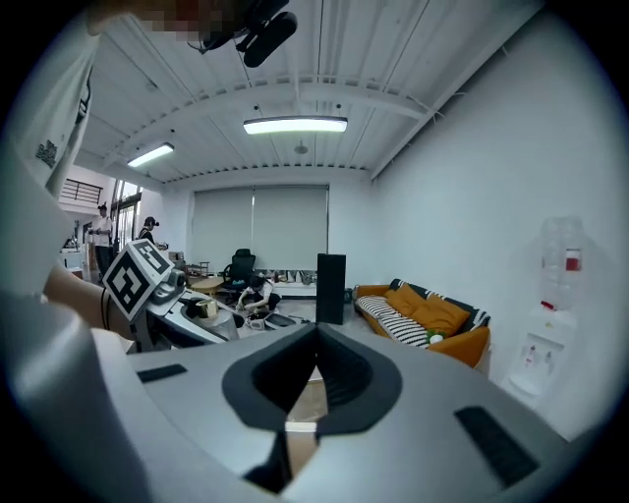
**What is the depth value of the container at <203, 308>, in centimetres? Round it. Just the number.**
16

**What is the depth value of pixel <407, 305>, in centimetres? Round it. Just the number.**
163

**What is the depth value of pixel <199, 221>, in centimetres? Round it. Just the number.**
337

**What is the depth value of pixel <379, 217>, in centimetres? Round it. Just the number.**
316

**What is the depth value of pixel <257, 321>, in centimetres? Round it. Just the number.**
195

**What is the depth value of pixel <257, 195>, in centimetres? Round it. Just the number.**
342

